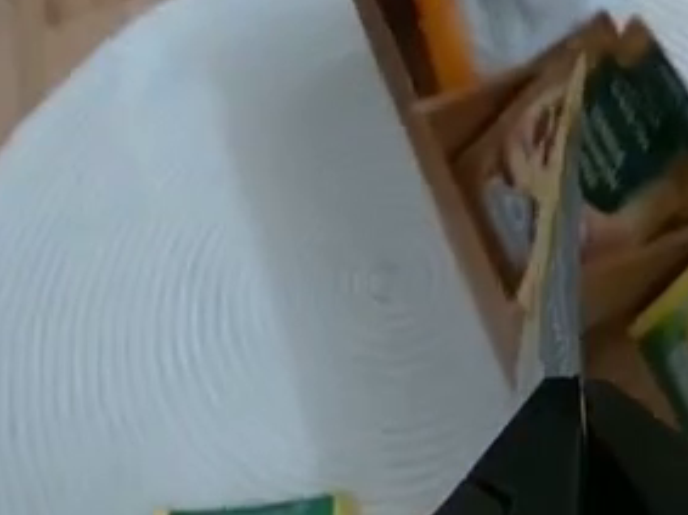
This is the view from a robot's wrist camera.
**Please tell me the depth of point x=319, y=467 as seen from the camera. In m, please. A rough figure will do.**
about 0.27 m

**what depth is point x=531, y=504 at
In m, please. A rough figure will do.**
about 0.07 m

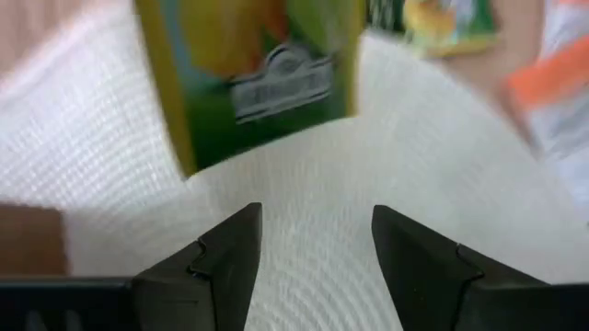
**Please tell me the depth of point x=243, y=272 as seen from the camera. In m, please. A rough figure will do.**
about 0.08 m

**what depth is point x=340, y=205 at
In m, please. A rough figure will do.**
about 0.14 m

